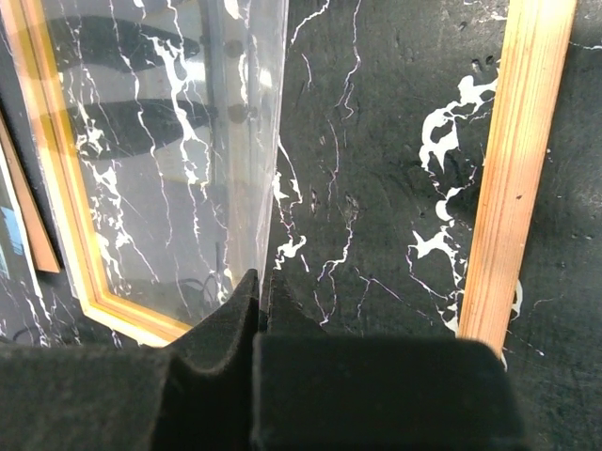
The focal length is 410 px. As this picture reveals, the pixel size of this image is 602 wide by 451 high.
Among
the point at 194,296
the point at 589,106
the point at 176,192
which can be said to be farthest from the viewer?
the point at 194,296

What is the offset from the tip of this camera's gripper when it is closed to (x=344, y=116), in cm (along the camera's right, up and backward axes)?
(3.5, 7.2, -5.0)

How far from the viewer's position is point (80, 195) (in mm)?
330

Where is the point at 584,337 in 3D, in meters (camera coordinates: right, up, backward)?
(0.123, -0.049, -0.180)

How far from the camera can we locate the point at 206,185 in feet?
0.854

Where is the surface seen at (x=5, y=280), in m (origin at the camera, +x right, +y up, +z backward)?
(-0.371, -0.069, -0.491)

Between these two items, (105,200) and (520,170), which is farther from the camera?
(105,200)

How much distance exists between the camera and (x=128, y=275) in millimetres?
343

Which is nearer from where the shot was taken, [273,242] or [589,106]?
[589,106]

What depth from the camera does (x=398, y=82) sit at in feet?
0.593

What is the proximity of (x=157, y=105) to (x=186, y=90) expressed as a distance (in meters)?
0.028

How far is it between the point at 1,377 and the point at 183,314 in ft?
0.999

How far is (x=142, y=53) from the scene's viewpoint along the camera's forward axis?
0.812 ft

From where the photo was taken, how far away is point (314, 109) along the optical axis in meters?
0.205

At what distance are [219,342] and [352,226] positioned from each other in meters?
0.147

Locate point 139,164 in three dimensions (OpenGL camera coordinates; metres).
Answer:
(-0.115, 0.043, -0.285)

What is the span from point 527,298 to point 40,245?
420 millimetres

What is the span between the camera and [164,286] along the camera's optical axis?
32.2cm

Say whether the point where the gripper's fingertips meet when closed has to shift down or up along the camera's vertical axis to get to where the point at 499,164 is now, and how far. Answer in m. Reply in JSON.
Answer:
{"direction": "up", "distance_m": 0.042}

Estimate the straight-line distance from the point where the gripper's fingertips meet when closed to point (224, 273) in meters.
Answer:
0.139

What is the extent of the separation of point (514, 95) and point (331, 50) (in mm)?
83

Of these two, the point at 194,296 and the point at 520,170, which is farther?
the point at 194,296

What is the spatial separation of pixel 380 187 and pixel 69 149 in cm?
25.2

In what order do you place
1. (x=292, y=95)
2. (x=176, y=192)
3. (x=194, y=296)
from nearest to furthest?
(x=292, y=95)
(x=176, y=192)
(x=194, y=296)

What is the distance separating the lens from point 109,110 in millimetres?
281

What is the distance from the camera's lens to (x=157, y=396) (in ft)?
0.105

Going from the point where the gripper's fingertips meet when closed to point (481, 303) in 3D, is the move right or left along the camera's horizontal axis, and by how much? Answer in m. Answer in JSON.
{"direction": "right", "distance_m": 0.091}
